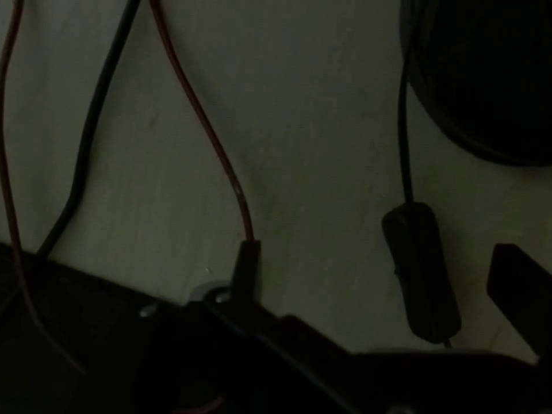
- distance the small black inline switch @ (421, 273) and the surface at (276, 134)
- about 82 millimeters
- From the viewpoint of this shot, is the surface at (125, 109) under 300 millimeters away? Write 1 for yes and 0 for no.
- 1
- Depth difference? the small black inline switch @ (421, 273) vs. the surface at (204, 303).
- about 51 millimeters
- Estimate the camera's range to the surface at (231, 198).
- about 185 millimeters
- Need depth of the surface at (276, 134) from the camera.
- about 179 millimeters
- How far does the surface at (38, 39) lie from the point of view of this shot?
- about 182 millimeters
